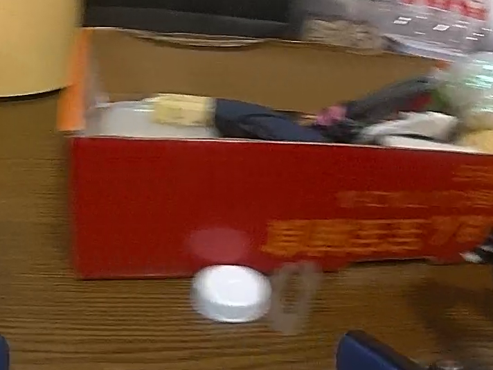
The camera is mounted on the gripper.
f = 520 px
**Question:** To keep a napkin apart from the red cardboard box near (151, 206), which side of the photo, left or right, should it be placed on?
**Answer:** right

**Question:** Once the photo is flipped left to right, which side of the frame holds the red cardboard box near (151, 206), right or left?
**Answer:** right

